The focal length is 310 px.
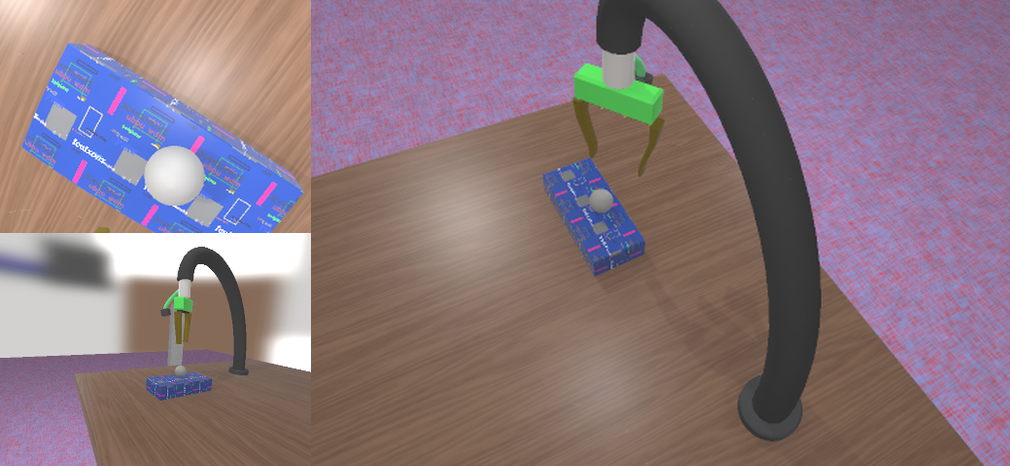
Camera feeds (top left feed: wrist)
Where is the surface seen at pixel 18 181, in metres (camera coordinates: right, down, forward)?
(-0.146, 0.064, 0.296)

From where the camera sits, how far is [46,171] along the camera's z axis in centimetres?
28.7

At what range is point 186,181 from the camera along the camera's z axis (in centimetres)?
18.0

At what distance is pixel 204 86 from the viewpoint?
9.72 inches

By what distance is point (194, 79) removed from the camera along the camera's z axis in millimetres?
247

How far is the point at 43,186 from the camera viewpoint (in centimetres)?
29.2

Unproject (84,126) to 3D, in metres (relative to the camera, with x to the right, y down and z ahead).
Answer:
(-0.053, 0.007, 0.225)

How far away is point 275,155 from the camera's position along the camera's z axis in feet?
0.811

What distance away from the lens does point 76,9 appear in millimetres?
253

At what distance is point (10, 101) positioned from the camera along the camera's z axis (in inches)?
11.03

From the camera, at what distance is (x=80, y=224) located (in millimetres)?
293
